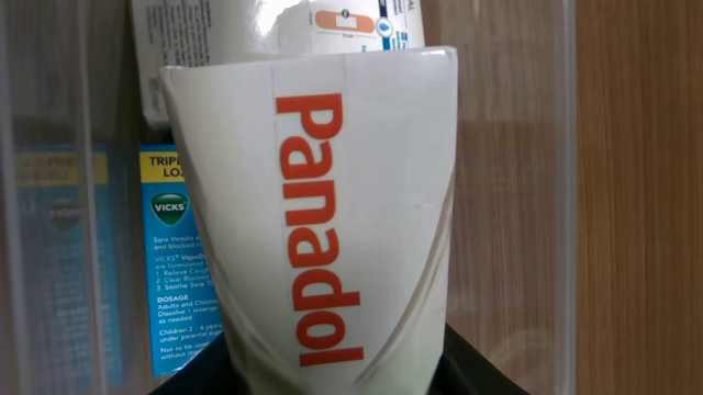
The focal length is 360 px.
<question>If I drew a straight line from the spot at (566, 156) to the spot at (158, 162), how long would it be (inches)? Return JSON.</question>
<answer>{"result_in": 10.0}</answer>
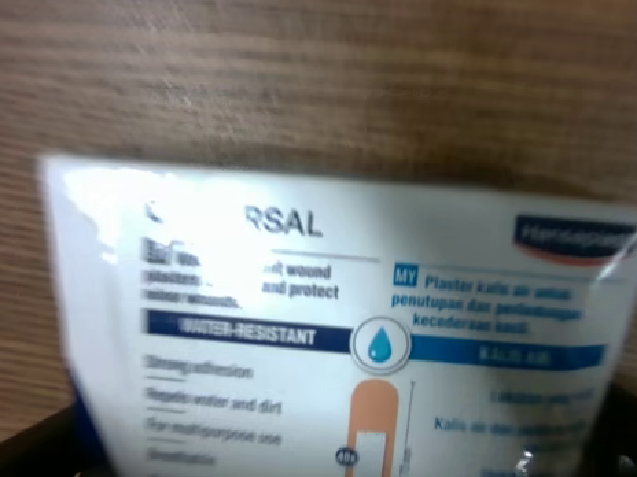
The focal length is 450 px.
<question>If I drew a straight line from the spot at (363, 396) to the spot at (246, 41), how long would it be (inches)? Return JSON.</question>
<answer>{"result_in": 2.8}</answer>
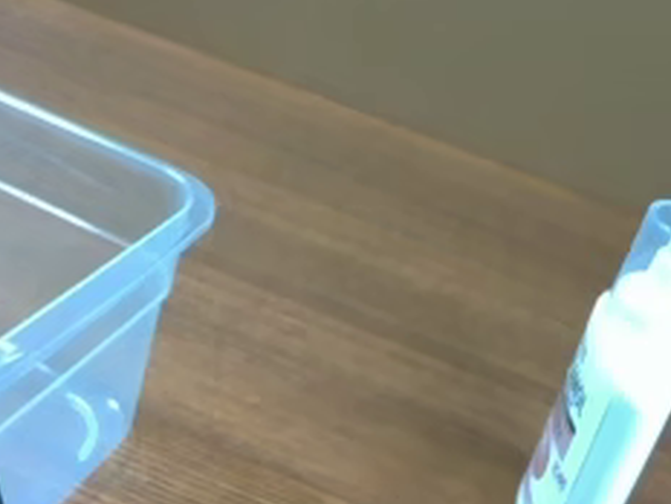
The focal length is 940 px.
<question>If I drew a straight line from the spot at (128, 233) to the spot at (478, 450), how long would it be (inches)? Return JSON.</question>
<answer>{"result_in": 6.5}</answer>
